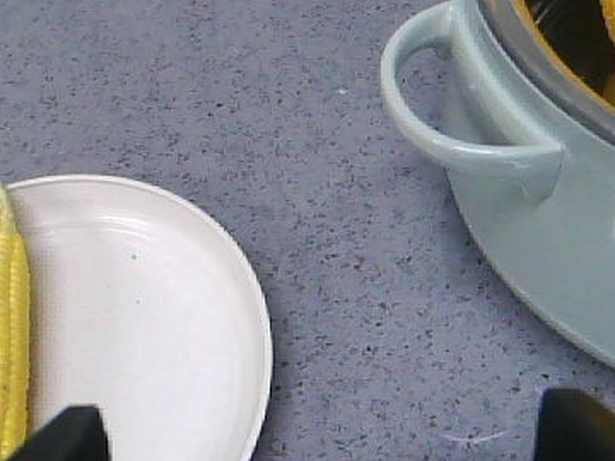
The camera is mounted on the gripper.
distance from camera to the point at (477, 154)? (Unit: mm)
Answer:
Close to 247 mm.
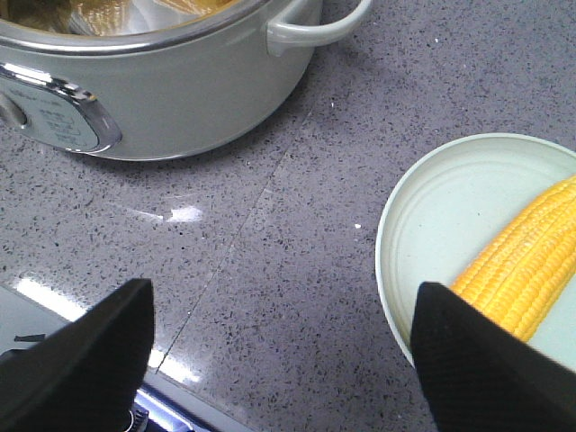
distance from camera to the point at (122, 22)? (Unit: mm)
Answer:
Close to 332 mm.
